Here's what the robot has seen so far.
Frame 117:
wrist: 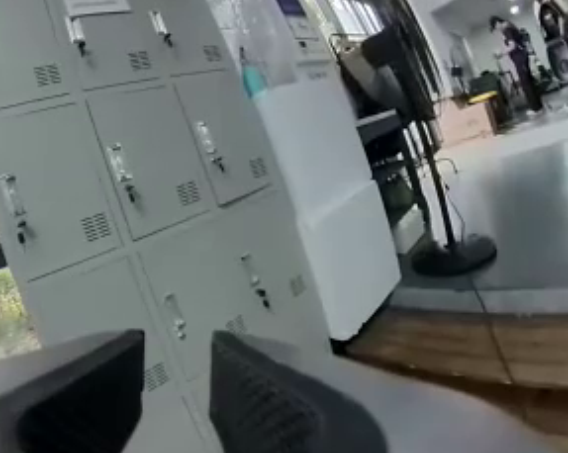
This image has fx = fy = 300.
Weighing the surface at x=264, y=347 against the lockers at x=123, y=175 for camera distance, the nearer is the surface at x=264, y=347.
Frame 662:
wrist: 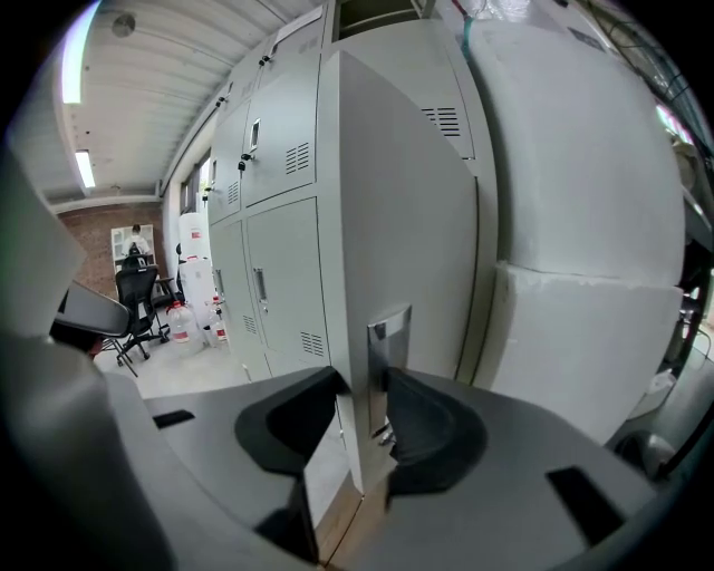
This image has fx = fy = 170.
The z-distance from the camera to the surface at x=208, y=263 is 1380 millimeters.
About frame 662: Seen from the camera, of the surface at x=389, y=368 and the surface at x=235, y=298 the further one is the surface at x=235, y=298.
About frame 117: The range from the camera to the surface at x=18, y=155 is 512 millimeters.
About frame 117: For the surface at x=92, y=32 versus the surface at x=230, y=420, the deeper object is the surface at x=92, y=32.
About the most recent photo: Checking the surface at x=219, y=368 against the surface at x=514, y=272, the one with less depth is the surface at x=514, y=272.
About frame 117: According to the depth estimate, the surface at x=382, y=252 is 1415 millimeters from the camera.
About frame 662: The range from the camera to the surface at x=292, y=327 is 431 millimeters.
